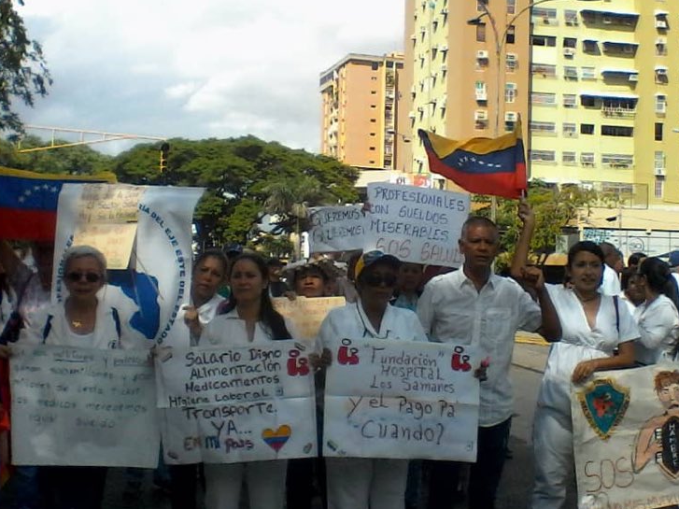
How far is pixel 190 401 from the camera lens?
504 centimetres

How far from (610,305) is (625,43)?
76409mm

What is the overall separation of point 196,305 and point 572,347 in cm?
250

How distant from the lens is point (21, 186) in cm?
672

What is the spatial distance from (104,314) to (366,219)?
3025mm

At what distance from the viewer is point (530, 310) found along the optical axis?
5.41m

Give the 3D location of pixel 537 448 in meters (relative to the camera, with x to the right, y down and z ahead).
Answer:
(1.05, 1.03, 5.44)

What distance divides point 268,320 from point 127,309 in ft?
2.34

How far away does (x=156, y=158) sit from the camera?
62.0 m

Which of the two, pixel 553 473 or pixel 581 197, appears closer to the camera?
pixel 553 473

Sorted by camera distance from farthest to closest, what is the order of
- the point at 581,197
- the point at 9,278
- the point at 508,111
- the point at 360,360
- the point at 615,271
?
the point at 508,111 > the point at 581,197 > the point at 615,271 > the point at 9,278 > the point at 360,360

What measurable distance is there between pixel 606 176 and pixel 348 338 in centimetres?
7491

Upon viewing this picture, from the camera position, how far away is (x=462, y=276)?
17.8 feet

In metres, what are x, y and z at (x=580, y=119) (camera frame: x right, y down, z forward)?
(18.16, -10.20, 76.40)

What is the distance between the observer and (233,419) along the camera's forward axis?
5.00 meters

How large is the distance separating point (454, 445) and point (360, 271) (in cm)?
97

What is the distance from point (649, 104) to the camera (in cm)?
7751

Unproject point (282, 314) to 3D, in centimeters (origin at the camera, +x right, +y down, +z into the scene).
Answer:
(-33, 34, 588)

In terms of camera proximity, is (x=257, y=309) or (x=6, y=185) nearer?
(x=257, y=309)

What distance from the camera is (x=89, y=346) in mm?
5002

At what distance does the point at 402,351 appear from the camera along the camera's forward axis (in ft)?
16.4

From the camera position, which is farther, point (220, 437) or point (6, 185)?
point (6, 185)

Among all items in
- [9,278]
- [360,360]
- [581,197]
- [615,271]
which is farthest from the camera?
[581,197]
